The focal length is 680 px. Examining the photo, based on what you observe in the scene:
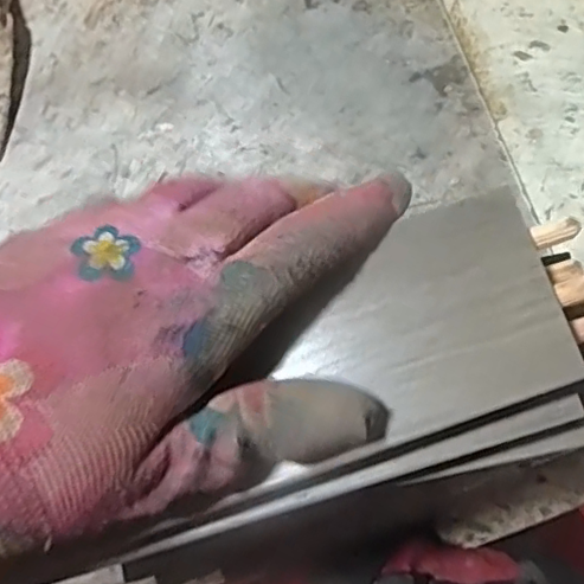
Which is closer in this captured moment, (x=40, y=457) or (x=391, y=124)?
(x=40, y=457)

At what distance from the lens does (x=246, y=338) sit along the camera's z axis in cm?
19.6

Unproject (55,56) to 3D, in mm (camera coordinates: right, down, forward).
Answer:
(-185, -190, 566)

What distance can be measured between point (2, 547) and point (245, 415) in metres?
0.062

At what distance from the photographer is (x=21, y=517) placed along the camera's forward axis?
0.178 meters

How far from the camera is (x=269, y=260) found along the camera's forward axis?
193 mm

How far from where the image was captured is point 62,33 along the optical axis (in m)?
0.568

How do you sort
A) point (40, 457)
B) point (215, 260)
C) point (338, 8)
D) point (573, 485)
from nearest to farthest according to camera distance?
point (40, 457)
point (215, 260)
point (573, 485)
point (338, 8)

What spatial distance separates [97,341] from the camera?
0.180m

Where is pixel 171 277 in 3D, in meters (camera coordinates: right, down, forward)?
(-0.031, -0.005, 0.191)

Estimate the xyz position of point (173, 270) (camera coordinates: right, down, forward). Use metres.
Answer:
(-0.031, -0.007, 0.193)

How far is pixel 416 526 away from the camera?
42.8 cm

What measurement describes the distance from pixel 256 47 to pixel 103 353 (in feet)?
1.343

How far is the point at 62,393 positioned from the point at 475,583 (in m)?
0.231

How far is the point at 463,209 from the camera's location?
0.703ft

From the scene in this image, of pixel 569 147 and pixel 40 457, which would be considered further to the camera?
pixel 569 147

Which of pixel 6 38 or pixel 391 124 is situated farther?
pixel 6 38

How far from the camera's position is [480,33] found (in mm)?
514

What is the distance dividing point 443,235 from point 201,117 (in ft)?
1.164

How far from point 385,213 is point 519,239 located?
43 millimetres

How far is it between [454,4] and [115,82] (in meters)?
0.277

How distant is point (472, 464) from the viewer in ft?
0.723

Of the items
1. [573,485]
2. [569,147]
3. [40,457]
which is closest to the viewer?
[40,457]
